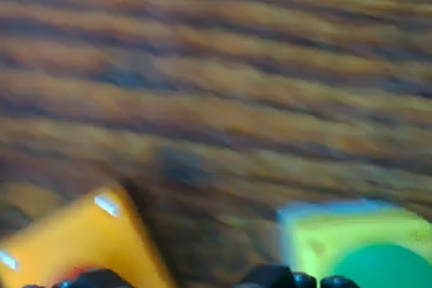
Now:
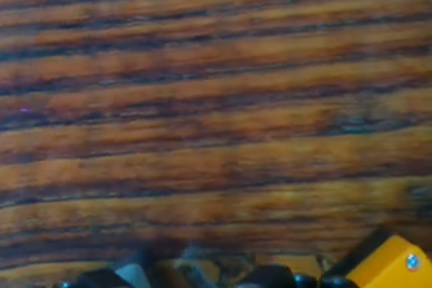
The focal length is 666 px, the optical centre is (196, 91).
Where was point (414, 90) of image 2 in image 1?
[186, 59]
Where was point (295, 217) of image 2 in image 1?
[46, 151]
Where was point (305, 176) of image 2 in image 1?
[65, 115]
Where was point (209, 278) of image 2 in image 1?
out of view
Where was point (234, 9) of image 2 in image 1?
out of view
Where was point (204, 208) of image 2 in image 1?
out of view
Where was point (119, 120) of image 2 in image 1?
out of view
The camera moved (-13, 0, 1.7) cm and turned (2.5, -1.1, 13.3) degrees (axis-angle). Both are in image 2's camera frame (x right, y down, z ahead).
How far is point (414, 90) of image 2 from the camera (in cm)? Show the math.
In image 1: (186, 59)
Lens distortion: small
Corrected for the turn = (186, 59) rotated by (-2.5, 1.1, -13.3) degrees = (195, 90)
Parallax in x = 195 - 414 = -219 px
Pixels from centre = 195 - 196 = -1 px
Depth = (focal length · move right - pixels from centre · move ahead) / parallax = (666 · (-13) - (-1) · 1.7) / (-219) = (-8658 - (-1.7)) / (-219) = -8656.3 / (-219) = 39.5 cm
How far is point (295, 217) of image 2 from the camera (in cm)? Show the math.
In image 1: (46, 151)
Lens distortion: small
Corrected for the turn = (46, 151) rotated by (-2.5, 1.1, -13.3) degrees = (80, 211)
Parallax in x = 80 - 295 = -215 px
Pixels from centre = 80 - 196 = -116 px
Depth = (focal length · move right - pixels from centre · move ahead) / parallax = (666 · (-13) - (-116) · 1.7) / (-215) = (-8658 - (-197.2)) / (-215) = -8460.8 / (-215) = 39.4 cm
